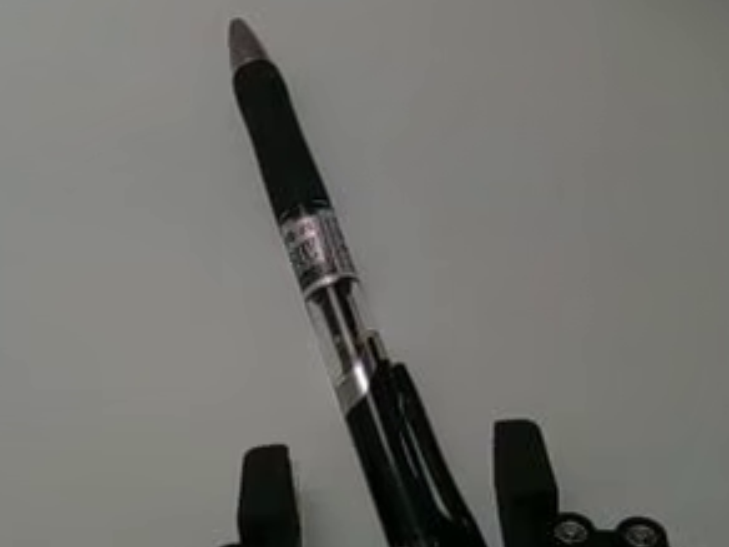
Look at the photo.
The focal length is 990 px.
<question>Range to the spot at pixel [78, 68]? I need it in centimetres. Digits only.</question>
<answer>22</answer>
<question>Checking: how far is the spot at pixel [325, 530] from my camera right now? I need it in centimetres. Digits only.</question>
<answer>18</answer>
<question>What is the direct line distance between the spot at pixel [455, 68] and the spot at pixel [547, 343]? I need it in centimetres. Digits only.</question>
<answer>6</answer>
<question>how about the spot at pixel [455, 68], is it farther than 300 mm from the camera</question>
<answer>no</answer>
